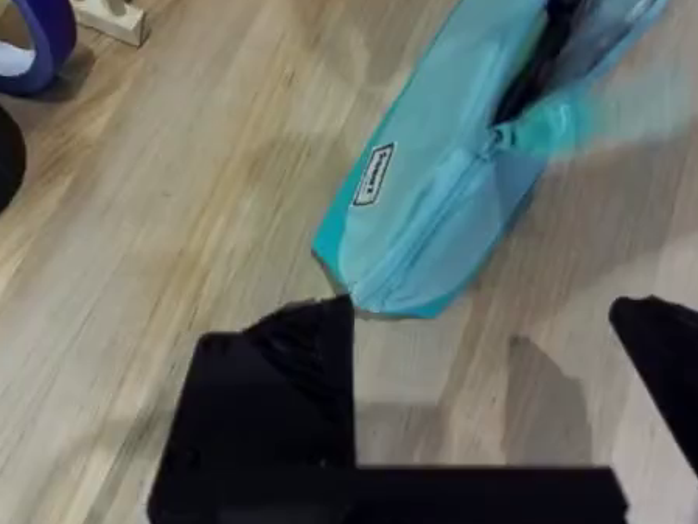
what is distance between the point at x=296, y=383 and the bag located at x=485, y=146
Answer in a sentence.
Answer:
A string stretched from the point at x=296, y=383 to the bag located at x=485, y=146 would measure 151mm.
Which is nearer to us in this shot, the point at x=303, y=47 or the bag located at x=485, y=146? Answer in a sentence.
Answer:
For the point at x=303, y=47 versus the bag located at x=485, y=146, closer to the camera is the bag located at x=485, y=146.
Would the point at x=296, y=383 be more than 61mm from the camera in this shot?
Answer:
yep
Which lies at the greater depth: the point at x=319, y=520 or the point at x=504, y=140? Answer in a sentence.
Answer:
Checking the point at x=319, y=520 against the point at x=504, y=140, the farther from the camera turns out to be the point at x=504, y=140.
